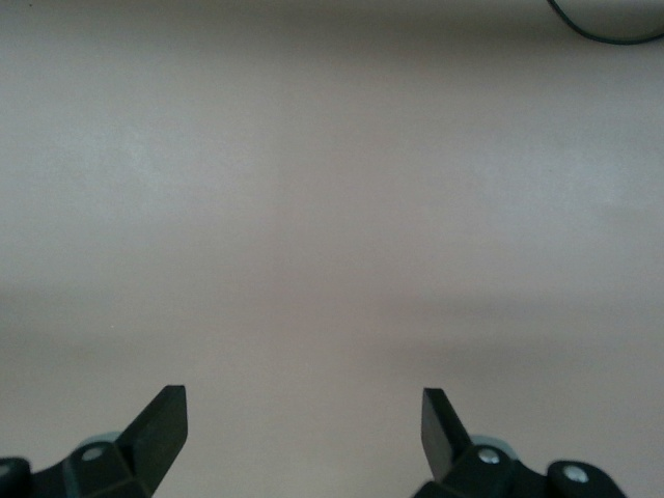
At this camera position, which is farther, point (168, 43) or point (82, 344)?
point (82, 344)

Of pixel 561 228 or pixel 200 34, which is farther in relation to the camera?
pixel 561 228

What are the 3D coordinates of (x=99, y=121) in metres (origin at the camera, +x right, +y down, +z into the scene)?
(-0.316, -0.173, 0.534)

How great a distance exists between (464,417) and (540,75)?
1.629ft

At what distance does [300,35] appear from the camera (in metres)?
0.532

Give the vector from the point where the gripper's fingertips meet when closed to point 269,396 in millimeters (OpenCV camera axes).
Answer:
(-83, 151, 413)

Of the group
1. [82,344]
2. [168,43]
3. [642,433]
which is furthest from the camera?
[642,433]

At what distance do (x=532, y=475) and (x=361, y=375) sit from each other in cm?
48.9

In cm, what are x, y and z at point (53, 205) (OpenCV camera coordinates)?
(-38.3, -6.1, 54.2)

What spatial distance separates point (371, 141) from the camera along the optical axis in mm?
547

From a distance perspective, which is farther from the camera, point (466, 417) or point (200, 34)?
point (466, 417)

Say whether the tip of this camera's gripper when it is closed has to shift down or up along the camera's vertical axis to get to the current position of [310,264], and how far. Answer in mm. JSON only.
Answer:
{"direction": "up", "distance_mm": 41}

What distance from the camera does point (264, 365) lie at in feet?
1.878

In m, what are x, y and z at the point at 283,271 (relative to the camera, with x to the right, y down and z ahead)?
(-0.071, 0.029, 0.561)

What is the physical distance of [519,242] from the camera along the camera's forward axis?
0.566 meters

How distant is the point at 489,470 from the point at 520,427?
58.6cm

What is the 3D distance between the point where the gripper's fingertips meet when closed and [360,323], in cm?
41.2

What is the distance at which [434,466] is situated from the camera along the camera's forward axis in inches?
5.10

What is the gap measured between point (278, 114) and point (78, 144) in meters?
0.273

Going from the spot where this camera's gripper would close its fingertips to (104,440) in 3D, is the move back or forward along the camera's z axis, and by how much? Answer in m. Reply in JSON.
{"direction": "back", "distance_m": 0.052}

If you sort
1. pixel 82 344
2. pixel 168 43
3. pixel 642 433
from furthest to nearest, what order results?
pixel 642 433, pixel 82 344, pixel 168 43

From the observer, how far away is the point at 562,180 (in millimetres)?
560

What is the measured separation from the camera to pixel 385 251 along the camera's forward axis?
0.562 m

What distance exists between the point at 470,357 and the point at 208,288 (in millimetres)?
387

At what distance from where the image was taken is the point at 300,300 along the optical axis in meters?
0.565

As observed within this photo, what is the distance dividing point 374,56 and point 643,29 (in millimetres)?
370

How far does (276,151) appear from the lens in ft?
1.788
